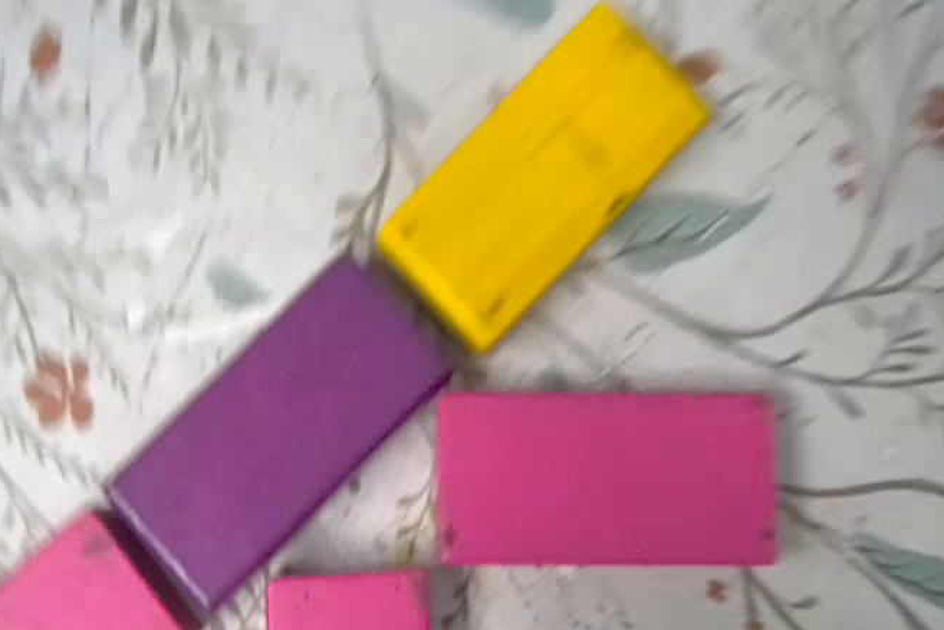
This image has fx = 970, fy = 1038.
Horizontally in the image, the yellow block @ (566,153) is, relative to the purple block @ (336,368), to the right.
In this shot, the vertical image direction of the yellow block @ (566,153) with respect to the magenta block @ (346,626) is up.
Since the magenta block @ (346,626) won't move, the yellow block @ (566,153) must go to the left in the image to meet it.
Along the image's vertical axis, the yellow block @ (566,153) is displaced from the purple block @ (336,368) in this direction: up.
